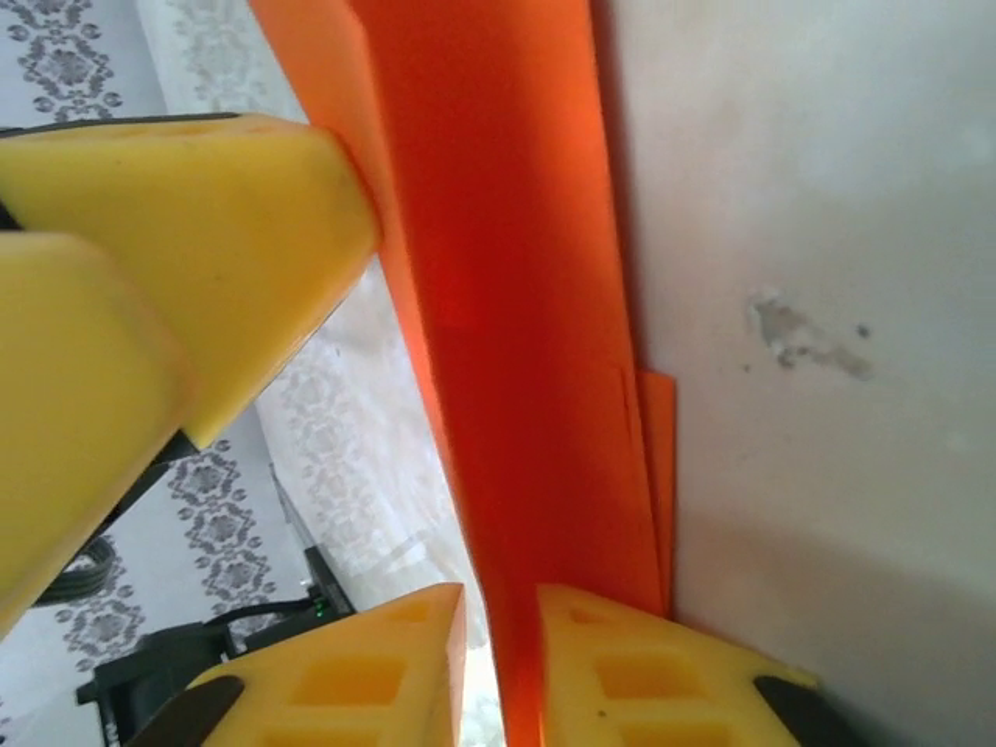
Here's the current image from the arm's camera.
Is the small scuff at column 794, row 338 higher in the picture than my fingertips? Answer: Yes.
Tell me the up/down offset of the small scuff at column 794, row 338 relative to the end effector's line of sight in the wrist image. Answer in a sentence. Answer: In the gripper's own frame, the small scuff at column 794, row 338's up/down displacement from the approach line is 5.3 cm up.
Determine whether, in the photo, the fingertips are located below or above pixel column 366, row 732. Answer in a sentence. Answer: The fingertips appear above pixel column 366, row 732 in the photo.
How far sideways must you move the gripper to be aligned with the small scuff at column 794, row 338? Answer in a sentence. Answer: With respect to the gripper tips, the lateral displacement of the small scuff at column 794, row 338 is 2.5 cm to the right.
